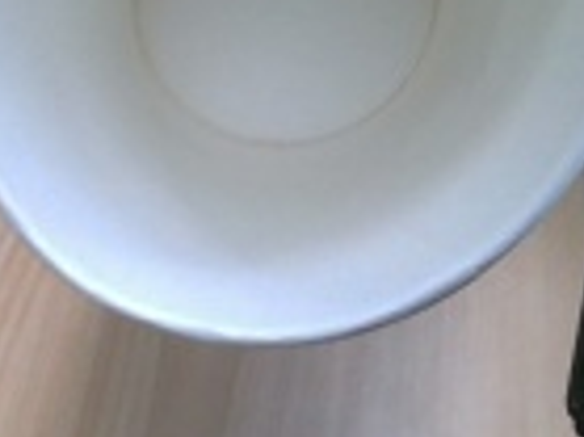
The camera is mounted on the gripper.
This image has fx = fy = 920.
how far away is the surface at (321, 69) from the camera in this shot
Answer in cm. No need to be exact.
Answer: In camera coordinates, the surface at (321, 69) has a depth of 13 cm.
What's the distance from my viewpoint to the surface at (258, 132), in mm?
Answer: The camera sees the surface at (258, 132) at a depth of 127 mm.
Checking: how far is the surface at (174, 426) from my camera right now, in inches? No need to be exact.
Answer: In this image, the depth of the surface at (174, 426) is roughly 9 in.
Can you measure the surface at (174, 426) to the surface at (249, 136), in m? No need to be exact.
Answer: The surface at (249, 136) lies at a distance from the surface at (174, 426) of about 0.12 m.
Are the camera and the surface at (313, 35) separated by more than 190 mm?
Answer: no
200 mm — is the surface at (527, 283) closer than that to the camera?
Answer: no
